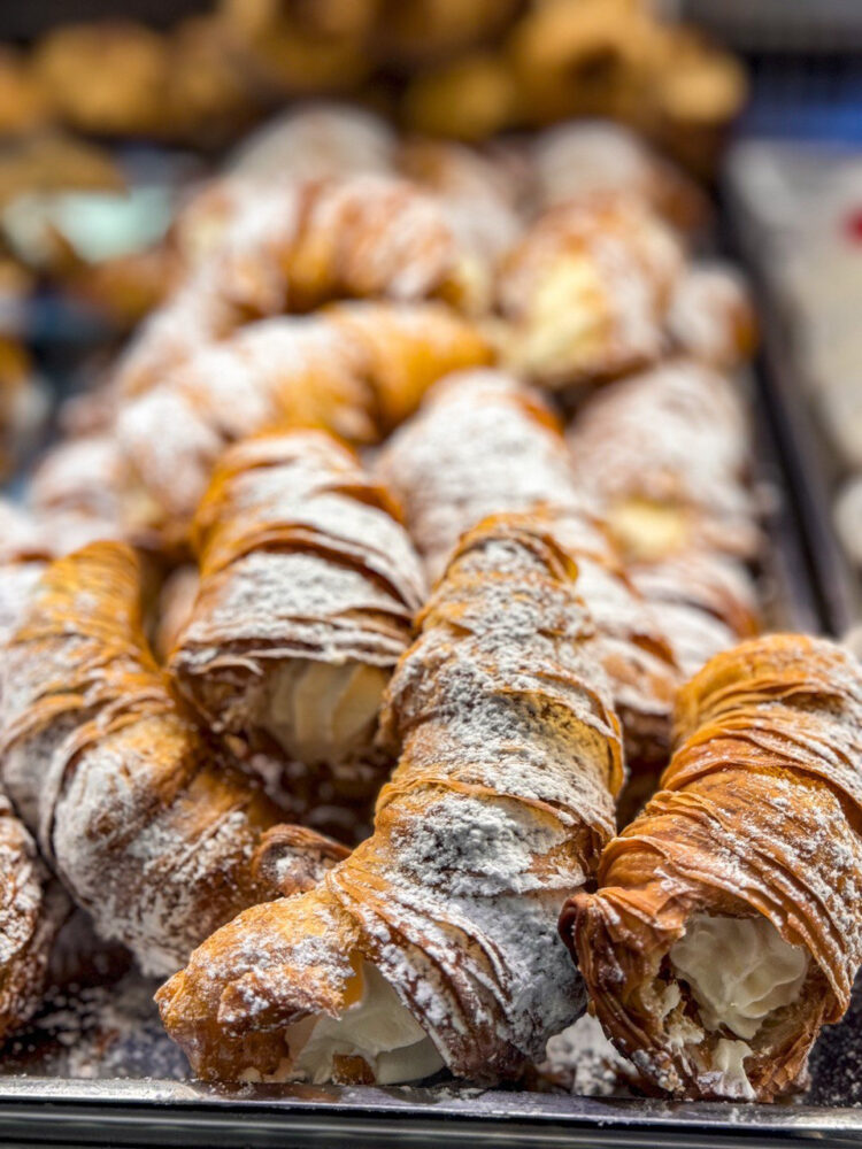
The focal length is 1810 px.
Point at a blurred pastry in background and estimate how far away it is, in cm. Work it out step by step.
Position in the image: (587, 291)
Edges: (530, 376), (647, 208)
Size in the image = √((647 − 530)² + (376 − 208)²) = 205 px
Physical size ≈ 7.5 cm
Depth = focal length × physical size ÷ size in the image = 1810 × 7.5 ÷ 205 = 66.2 cm
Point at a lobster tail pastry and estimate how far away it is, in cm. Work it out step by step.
Position in the image: (438, 856)
Edges: (318, 1077), (571, 567)
Size in the image = √((571 − 318)² + (1077 − 567)²) = 569 px
Physical size ≈ 12.0 cm
Depth = focal length × physical size ÷ size in the image = 1810 × 12.0 ÷ 569 = 38.2 cm
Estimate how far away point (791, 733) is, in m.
0.397
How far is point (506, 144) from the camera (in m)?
0.919
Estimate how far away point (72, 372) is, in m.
0.832
